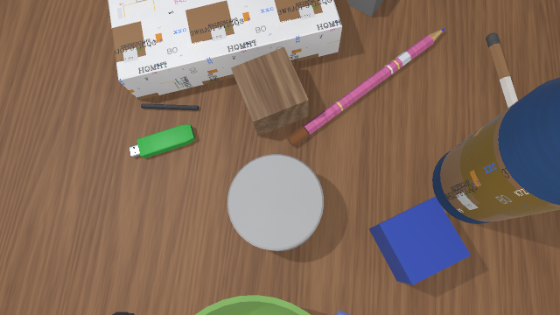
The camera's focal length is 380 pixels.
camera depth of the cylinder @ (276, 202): 8.6 inches
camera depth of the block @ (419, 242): 7.9 inches
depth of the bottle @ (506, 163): 6.2 inches
